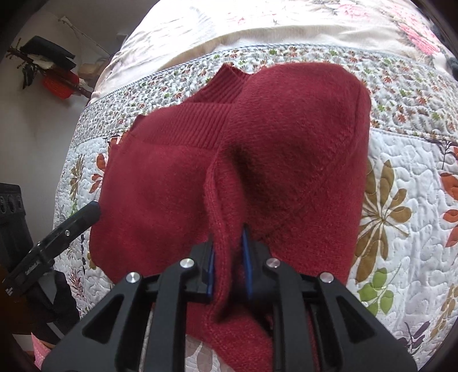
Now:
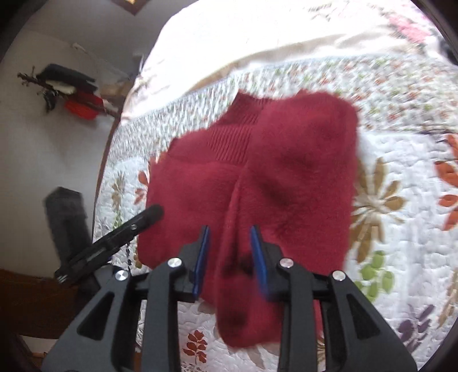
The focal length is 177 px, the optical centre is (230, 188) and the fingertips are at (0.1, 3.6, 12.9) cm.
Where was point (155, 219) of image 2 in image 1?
[92, 221]
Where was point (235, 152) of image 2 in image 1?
[210, 133]
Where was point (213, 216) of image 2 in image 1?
[179, 212]
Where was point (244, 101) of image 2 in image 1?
[229, 75]
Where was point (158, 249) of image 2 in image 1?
[111, 251]
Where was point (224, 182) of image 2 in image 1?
[193, 171]
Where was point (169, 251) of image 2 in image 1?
[124, 254]
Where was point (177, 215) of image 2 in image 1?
[135, 210]
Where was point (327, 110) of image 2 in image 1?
[336, 85]
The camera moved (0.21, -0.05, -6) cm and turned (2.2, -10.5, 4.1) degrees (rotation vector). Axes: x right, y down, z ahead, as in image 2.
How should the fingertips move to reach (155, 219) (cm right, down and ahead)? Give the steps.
Match in image 1: (92, 221)
Lens distortion: too large to triangulate
Depth ~ 17.7 cm
Right of the camera ~ -8.0 cm
Down from the camera ~ 3.4 cm
Offset = (right, down, depth) - fingertips = (-8.0, 3.4, 17.7) - (0.1, 3.6, 12.9) = (-8.1, -0.2, 4.8) cm
Between the fingers? no
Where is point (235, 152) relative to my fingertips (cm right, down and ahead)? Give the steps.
Match in image 1: (210, 133)
Lens distortion: small
Without the rotation = (210, 133) rotated by (-2.2, 10.5, -4.1) degrees = (239, 141)
Parallax in y = 141 - 152 = -11 px
Pixels from centre = 141 - 188 = -47 px
Depth = (focal length * move down - pixels from centre * move ahead) / parallax = (177 * (-0.05) - (-47) * (-6)) / (-11) = (-8.85 - 282) / (-11) = -290.85 / (-11) = 26.4 cm
Right of the camera = (x - centre x) * depth / focal length = (235 - 230) * 26.4 / 177 = 0.7 cm
Down from the camera = (y - centre y) * depth / focal length = (152 - 188) * 26.4 / 177 = -5.4 cm
Offset = (right, down, depth) - fingertips = (0.7, -5.4, 26.4) - (0.1, 3.6, 12.9) = (0.6, -9.0, 13.5) cm
Between the fingers? no
